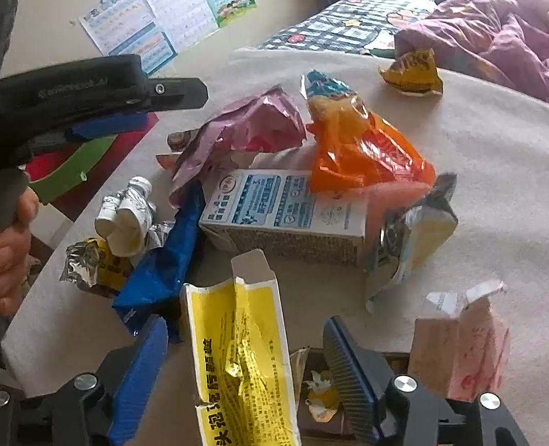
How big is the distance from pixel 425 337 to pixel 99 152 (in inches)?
14.03

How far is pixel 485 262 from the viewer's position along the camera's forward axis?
7.02 inches

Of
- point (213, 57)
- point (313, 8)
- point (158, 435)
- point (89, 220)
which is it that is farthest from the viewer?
point (313, 8)

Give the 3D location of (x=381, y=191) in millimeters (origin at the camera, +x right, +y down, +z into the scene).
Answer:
(65, -20, 183)

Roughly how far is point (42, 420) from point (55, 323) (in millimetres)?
241

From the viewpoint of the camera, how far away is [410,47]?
0.721 metres

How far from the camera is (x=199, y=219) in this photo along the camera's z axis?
0.209 m

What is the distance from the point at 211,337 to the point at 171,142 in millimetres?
211

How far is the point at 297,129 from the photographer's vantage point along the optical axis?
236mm

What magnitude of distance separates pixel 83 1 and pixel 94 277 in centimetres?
166.9

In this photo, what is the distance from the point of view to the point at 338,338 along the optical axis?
10.0 cm

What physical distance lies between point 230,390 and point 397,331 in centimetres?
10.4

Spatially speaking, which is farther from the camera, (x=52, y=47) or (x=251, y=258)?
(x=52, y=47)

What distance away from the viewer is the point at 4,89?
0.234 feet

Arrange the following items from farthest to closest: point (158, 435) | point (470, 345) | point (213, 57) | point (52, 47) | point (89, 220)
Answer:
point (213, 57), point (52, 47), point (89, 220), point (158, 435), point (470, 345)

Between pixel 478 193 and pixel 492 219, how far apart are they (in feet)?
0.082

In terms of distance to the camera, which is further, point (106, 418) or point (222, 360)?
point (222, 360)

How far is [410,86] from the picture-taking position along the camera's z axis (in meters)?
0.278

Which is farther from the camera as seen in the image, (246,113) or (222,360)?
(246,113)

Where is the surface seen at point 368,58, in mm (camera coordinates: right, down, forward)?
(121, -206, 339)

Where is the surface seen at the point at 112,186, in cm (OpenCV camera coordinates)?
(-18.6, -4.5, 32.4)

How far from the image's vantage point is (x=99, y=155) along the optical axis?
1.026 ft

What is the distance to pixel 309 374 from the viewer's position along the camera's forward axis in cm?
15.0
